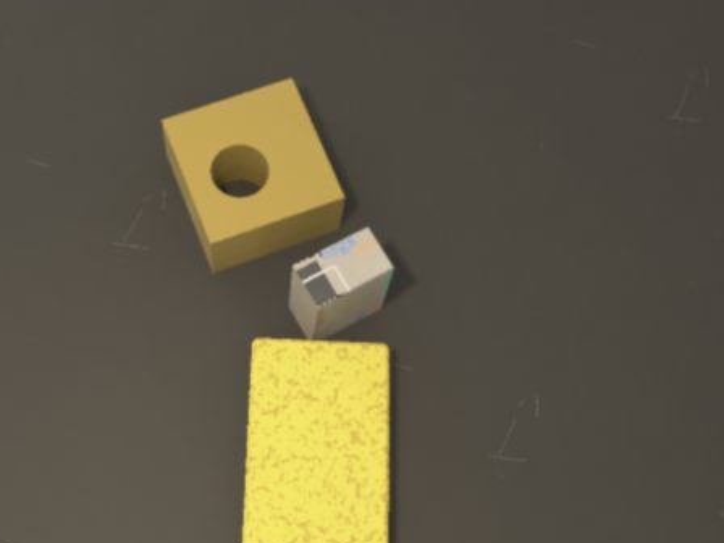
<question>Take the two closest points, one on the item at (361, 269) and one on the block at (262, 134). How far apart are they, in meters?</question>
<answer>0.03</answer>
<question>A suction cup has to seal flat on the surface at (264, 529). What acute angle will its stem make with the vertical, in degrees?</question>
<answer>0</answer>
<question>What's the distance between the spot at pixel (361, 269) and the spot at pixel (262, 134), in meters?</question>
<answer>0.10</answer>
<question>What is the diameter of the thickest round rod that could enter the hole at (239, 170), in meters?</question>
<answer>0.03</answer>
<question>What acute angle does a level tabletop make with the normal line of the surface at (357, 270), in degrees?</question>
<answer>90</answer>
